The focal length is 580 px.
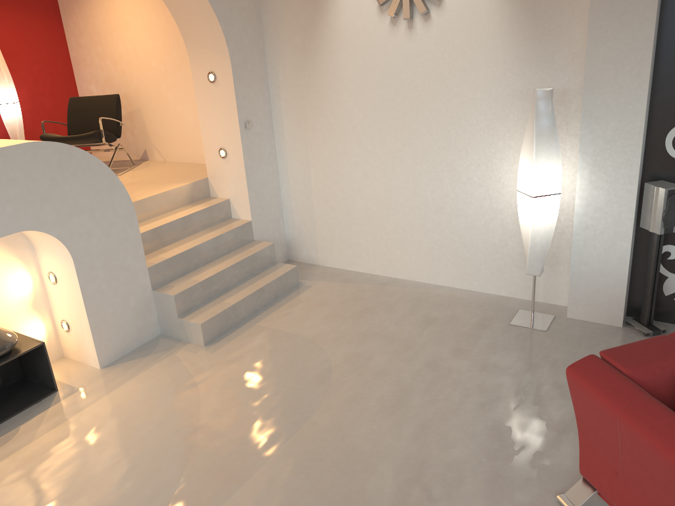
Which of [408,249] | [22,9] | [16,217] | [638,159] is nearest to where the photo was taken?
[16,217]

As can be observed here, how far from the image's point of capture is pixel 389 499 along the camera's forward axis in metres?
2.99

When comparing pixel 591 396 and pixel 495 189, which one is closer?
pixel 591 396

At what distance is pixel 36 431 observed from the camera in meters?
3.74

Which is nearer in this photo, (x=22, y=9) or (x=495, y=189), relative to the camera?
(x=495, y=189)

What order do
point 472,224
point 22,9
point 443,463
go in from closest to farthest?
point 443,463, point 472,224, point 22,9

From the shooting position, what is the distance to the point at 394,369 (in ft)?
13.5

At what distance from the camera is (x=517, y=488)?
2.99m

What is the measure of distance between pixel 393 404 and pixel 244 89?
126 inches

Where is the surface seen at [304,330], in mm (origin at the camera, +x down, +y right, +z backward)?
(631, -266, -4763)

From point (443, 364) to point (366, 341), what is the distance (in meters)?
0.66

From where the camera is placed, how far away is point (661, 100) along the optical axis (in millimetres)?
3974

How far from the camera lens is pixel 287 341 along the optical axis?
4611mm

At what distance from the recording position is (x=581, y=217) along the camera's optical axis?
4.32 metres

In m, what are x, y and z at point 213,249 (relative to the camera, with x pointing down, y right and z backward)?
(-0.03, -1.12, -5.29)

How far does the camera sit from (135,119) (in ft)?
22.4

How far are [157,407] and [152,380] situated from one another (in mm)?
365

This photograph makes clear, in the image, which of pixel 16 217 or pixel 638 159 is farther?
pixel 638 159

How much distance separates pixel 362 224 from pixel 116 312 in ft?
7.76

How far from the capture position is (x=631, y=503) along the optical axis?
2.54 metres

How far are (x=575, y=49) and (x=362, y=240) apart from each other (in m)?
2.49

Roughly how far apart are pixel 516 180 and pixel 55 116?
545 cm

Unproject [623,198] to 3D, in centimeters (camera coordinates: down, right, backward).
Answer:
(-38, 202, -412)
